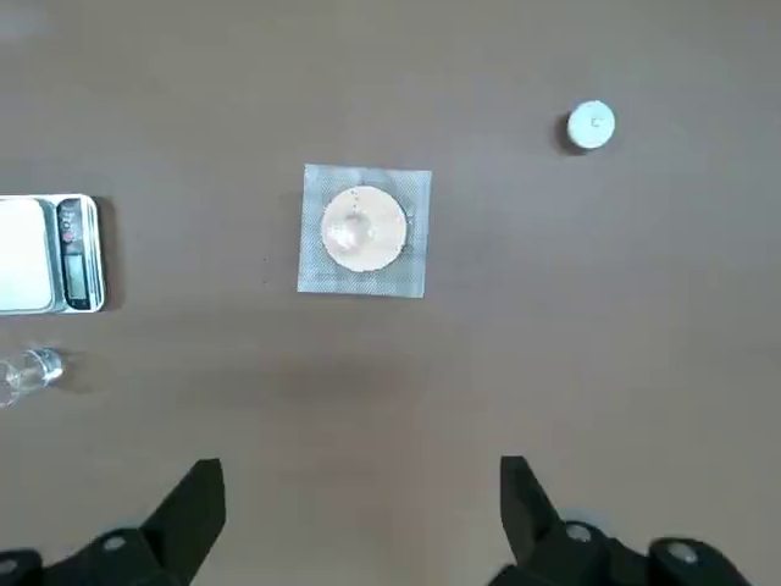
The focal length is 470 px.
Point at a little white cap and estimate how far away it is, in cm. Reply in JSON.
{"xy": [592, 121], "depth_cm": 53.3}
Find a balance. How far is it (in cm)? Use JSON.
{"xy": [50, 232], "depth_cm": 58.0}
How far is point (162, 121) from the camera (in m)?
0.59
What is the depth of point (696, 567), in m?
0.09
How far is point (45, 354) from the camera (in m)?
0.62
